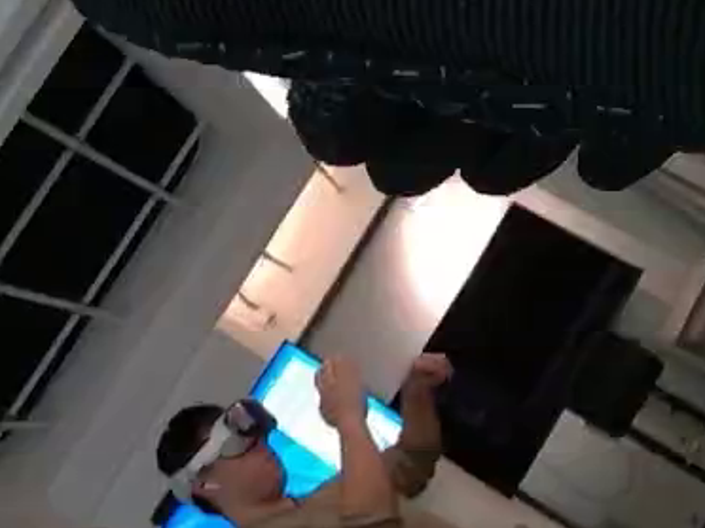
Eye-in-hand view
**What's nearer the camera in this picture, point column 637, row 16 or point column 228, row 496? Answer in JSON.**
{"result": "point column 637, row 16"}

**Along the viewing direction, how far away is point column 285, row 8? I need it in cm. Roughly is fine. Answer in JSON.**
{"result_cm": 8}

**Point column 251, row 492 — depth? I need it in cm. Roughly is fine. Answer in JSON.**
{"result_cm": 128}

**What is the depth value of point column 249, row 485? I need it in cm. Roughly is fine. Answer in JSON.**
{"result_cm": 128}

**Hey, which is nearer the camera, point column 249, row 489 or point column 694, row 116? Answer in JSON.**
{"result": "point column 694, row 116"}

